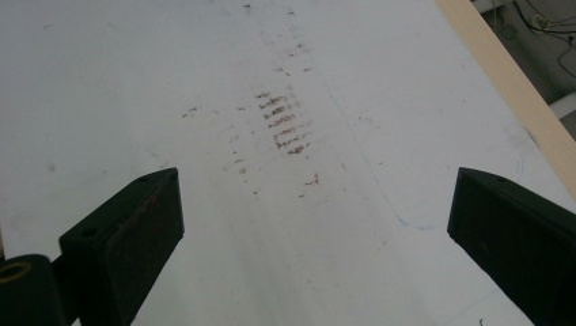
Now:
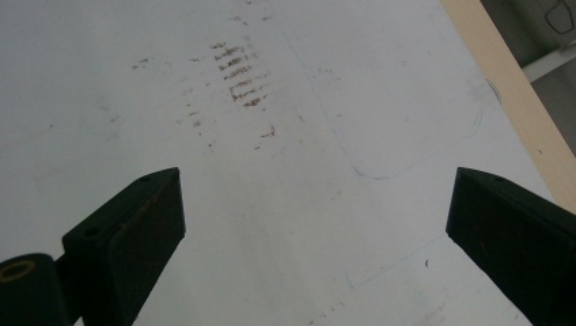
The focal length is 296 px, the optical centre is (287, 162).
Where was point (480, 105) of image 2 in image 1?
[520, 153]
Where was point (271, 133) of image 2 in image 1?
[314, 181]
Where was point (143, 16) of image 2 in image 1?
[193, 68]
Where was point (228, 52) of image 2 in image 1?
[272, 101]
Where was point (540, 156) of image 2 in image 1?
out of view
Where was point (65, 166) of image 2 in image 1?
hidden
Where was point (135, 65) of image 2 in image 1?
[184, 114]
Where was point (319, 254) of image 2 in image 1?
[367, 310]
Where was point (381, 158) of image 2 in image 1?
[424, 207]
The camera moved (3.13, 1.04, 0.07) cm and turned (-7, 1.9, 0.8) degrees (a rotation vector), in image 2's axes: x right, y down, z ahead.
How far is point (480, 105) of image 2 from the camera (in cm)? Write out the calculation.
In image 1: (520, 153)
Lens distortion: small
With the camera's turn undone = (520, 153) rotated by (7, -1.9, -0.8) degrees = (507, 114)
Shift in x = 507 - 480 = 27 px
Pixels from centre = 507 - 287 = 220 px
Depth = (focal length · move right - pixels from centre · move ahead) / shift = (296 · 3.13 - 220 · 0.07) / 27 = (926.48 - 15.4) / 27 = 911.08 / 27 = 33.7 cm
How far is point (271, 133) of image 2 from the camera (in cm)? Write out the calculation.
In image 1: (314, 181)
Lens distortion: small
With the camera's turn undone = (314, 181) rotated by (7, -1.9, -0.8) degrees = (304, 144)
Shift in x = 304 - 271 = 33 px
Pixels from centre = 304 - 287 = 17 px
Depth = (focal length · move right - pixels from centre · move ahead) / shift = (296 · 3.13 - 17 · 0.07) / 33 = (926.48 - 1.19) / 33 = 925.29 / 33 = 28.0 cm
